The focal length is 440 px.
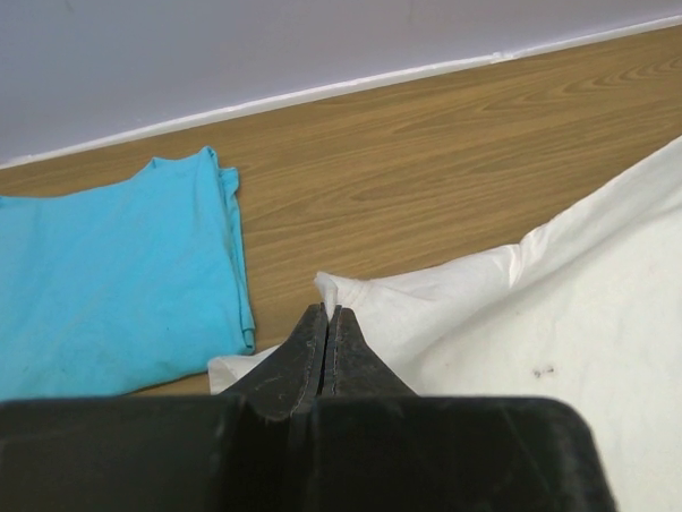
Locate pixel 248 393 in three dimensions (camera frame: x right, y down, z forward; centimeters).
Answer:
(-1.6, 2.4, 7.6)

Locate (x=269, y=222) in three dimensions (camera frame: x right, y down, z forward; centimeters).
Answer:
(-6.4, -3.0, 39.9)

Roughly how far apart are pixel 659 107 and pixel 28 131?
641 mm

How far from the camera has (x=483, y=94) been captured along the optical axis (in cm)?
46.8

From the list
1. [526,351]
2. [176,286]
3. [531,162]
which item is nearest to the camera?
[526,351]

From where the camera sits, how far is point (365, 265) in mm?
370

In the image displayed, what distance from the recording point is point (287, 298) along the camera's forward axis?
1.177 ft

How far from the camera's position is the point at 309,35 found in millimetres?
441

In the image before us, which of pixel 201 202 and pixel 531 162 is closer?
pixel 201 202

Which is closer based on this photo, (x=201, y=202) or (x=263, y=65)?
(x=201, y=202)

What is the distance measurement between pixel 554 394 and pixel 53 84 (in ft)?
1.653

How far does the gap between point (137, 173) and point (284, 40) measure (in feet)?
0.634

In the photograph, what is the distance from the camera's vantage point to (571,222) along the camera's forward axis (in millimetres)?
328

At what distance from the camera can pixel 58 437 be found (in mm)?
32

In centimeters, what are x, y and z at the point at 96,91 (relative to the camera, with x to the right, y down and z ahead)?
(-23.8, -16.0, 43.5)

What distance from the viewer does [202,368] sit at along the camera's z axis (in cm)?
32.4

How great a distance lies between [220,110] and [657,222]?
43.5 cm

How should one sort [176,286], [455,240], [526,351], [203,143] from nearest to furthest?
[526,351] → [176,286] → [455,240] → [203,143]

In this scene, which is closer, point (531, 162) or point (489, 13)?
point (531, 162)

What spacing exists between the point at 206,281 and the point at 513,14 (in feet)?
1.392

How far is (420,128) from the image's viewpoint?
1.469 ft

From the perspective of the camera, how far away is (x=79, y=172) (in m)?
0.447

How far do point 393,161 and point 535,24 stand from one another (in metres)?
0.246
